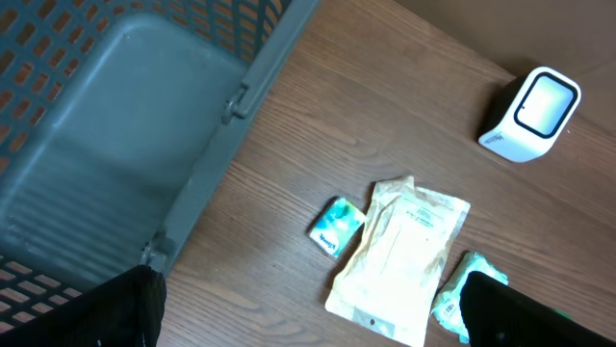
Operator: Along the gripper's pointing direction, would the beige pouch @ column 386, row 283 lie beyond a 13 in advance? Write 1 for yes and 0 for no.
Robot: 0
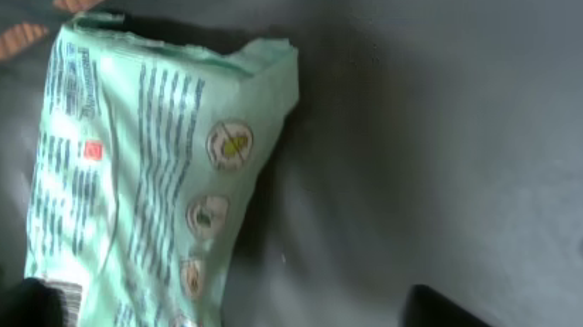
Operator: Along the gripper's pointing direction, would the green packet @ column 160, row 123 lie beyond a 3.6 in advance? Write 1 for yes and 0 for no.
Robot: 0
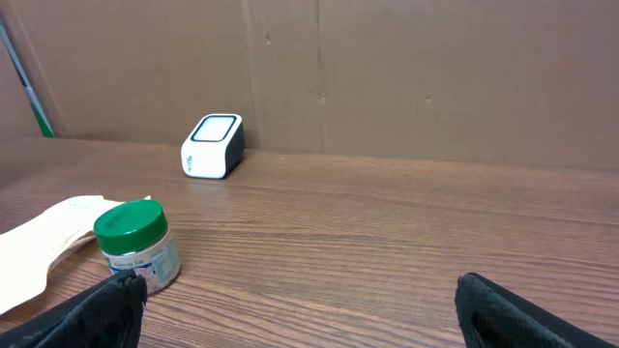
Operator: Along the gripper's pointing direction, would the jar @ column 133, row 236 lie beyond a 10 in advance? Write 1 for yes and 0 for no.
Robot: 0
